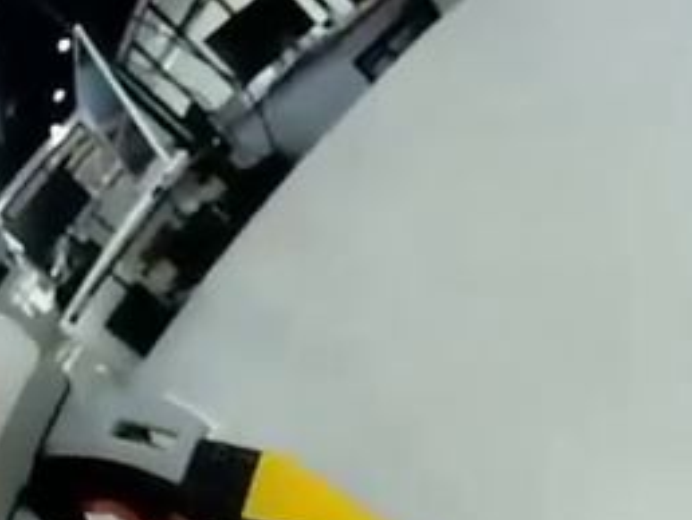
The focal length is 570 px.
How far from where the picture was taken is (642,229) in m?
0.187

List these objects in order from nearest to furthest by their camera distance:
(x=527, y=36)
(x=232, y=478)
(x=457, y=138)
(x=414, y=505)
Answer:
(x=232, y=478)
(x=414, y=505)
(x=457, y=138)
(x=527, y=36)

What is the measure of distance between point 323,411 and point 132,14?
221.79 inches

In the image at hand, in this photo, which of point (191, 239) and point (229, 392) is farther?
point (191, 239)

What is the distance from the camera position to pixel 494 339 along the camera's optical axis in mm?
204

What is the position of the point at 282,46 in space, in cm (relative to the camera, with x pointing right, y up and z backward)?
(-34.4, 110.3, -277.8)

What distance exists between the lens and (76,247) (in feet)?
12.864

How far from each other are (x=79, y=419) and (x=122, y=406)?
0.056 ft

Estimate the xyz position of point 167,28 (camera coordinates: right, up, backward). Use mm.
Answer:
(-1730, 2236, -4927)

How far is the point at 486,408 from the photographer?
0.592 ft

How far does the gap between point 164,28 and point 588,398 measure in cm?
559.4

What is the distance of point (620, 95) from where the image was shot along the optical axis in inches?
10.64

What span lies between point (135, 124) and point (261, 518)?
69.7cm

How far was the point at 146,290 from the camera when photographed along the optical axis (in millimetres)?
3981

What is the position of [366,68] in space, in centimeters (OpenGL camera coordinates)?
(6.2, 74.1, -210.3)

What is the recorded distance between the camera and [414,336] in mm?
245

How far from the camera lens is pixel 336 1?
3911 mm

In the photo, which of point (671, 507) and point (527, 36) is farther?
point (527, 36)

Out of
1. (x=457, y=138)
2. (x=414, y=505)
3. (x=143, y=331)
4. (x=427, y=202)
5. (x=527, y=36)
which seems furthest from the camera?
(x=143, y=331)

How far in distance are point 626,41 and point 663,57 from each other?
0.054 metres

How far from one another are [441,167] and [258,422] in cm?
19.7

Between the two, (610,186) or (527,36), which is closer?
(610,186)

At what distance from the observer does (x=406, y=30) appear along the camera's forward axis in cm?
215.8
